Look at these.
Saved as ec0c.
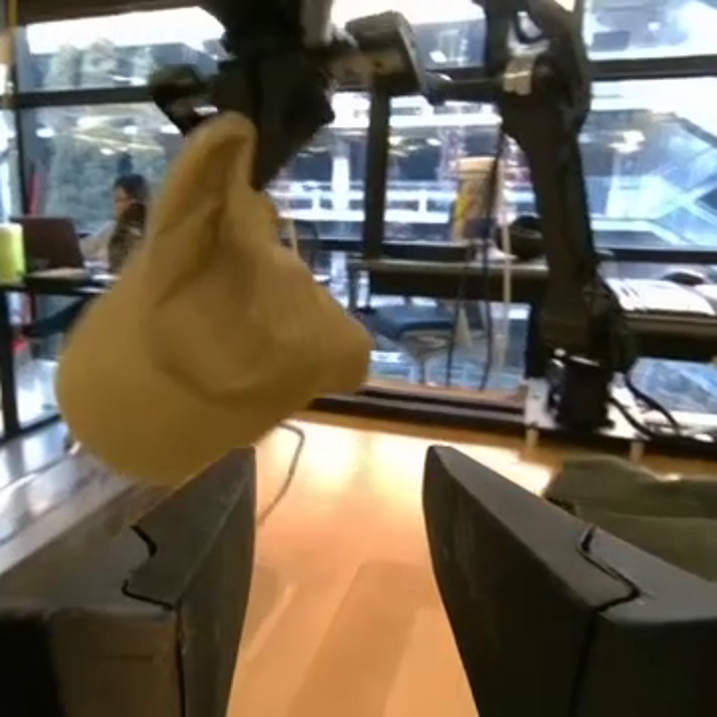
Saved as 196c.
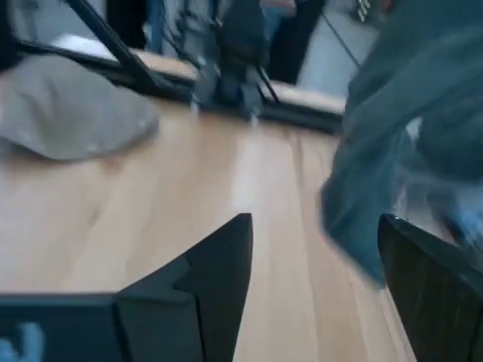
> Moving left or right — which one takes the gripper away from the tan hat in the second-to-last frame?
Right
